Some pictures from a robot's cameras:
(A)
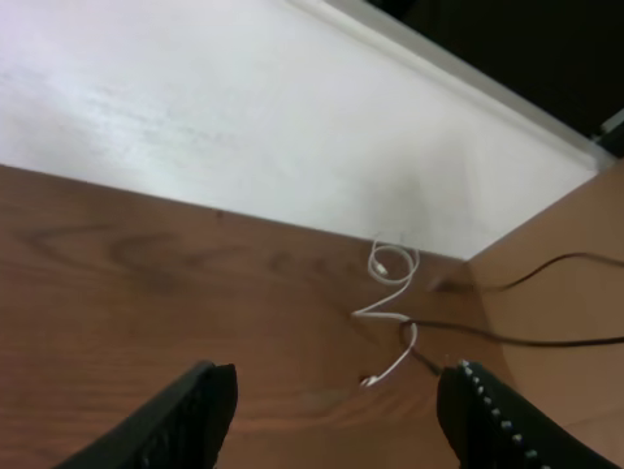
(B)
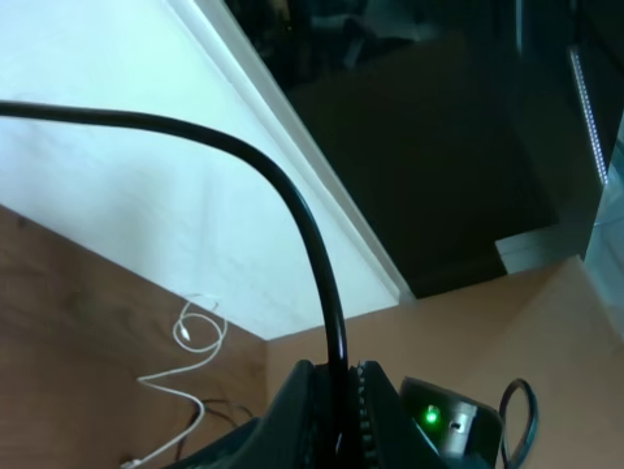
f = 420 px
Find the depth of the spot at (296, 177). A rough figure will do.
Depth: 59 centimetres.

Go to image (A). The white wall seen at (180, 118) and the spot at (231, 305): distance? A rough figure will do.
~27 centimetres

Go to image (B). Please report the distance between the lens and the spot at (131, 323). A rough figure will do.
That's 70 centimetres.

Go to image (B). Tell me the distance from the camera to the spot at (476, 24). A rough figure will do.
About 50 centimetres.

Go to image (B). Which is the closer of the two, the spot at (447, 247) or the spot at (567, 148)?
It's the spot at (567, 148).

